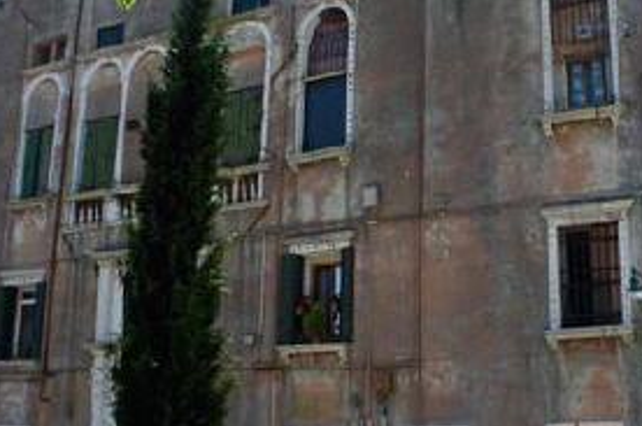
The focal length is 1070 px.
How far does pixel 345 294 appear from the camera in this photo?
60.3 feet

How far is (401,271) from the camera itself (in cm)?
1789

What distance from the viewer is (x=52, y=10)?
2436 cm

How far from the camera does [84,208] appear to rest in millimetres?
22059

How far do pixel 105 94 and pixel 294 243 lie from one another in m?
6.27

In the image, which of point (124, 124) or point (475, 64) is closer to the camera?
point (475, 64)

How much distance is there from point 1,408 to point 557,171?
12316 mm

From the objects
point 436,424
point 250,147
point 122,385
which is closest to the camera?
point 122,385

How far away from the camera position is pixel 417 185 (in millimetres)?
18111

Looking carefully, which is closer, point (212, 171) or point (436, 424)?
point (212, 171)

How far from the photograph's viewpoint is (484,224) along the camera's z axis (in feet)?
56.8

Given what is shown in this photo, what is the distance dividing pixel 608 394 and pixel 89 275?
10.6 meters

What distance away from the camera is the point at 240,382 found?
19.0 metres

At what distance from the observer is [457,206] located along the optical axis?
17.6 metres

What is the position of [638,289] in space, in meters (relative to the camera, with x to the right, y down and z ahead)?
(4.71, 1.14, 15.64)

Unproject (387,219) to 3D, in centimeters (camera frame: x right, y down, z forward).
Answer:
(114, 12, 1822)

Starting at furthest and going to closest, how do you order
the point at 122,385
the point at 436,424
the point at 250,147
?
the point at 250,147 → the point at 436,424 → the point at 122,385

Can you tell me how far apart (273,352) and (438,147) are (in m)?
4.56

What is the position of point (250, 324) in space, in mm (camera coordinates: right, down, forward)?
(-1242, 1980, 19218)

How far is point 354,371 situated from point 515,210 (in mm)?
3780

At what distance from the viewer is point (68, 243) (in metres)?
22.0

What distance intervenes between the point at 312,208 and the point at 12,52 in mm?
9515
